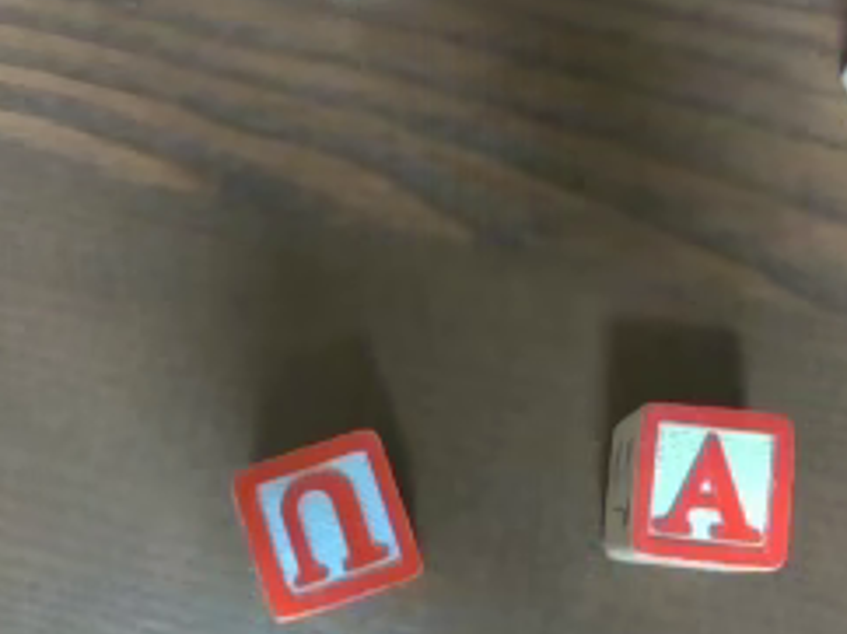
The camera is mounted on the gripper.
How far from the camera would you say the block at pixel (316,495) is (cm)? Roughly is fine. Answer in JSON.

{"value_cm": 22}

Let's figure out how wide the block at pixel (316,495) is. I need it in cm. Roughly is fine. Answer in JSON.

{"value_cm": 3}

